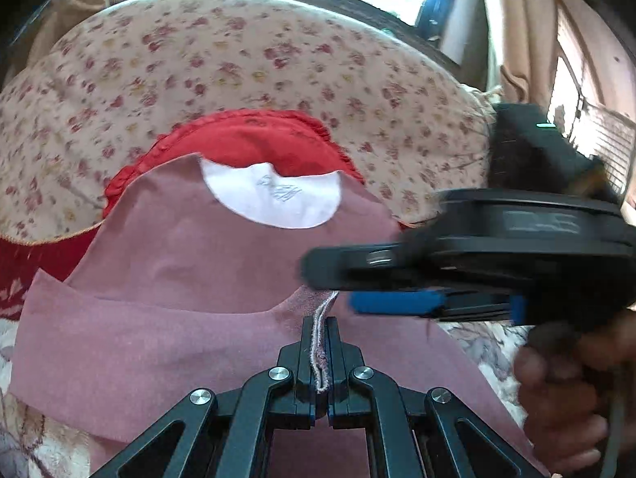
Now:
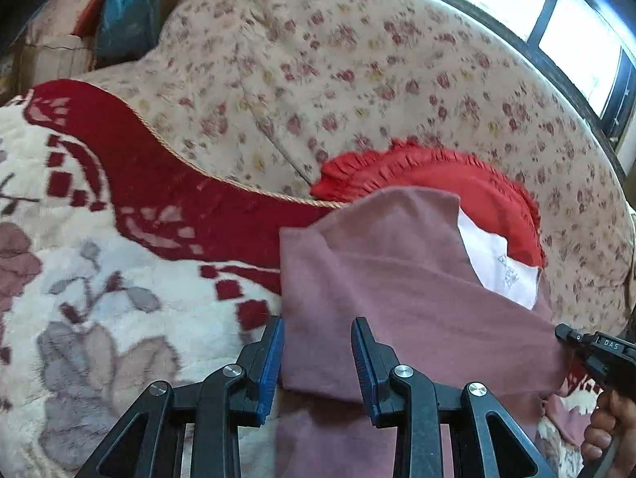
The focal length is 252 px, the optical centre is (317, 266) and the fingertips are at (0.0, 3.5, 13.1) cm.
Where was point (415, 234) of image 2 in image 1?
[158, 205]
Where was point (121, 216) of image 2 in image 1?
out of view
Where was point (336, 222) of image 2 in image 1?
[101, 235]
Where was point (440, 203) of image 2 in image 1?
[179, 167]
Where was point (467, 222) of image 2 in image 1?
[218, 169]
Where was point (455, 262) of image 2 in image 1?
[204, 208]
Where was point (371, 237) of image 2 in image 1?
[128, 228]
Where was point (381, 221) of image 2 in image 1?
[132, 212]
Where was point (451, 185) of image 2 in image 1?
[201, 147]
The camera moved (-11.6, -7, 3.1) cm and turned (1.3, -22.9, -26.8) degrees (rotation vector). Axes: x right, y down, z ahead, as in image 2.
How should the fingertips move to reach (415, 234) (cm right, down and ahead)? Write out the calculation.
Match in image 1: (158, 205)
Lens distortion: too large to triangulate
Estimated depth ≈ 21.7 cm
Right of the camera ≈ 9.0 cm
Down from the camera ≈ -2.9 cm
Offset = (right, down, depth) - fingertips = (9.0, -2.9, 21.7) - (0.0, 3.5, 13.1) = (9.0, -6.4, 8.6) cm
Would the fingertips close on that exact spot? no
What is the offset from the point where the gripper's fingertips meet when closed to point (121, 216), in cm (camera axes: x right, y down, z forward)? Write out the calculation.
Match in image 1: out of view, so can't triangulate
Estimated depth ≈ 20.4 cm
Right of the camera ≈ -20.7 cm
Down from the camera ≈ -5.3 cm
Offset = (right, down, depth) - fingertips = (-20.7, -5.3, 20.4) - (0.0, 3.5, 13.1) = (-20.7, -8.8, 7.3) cm
Would the fingertips close on that exact spot? no
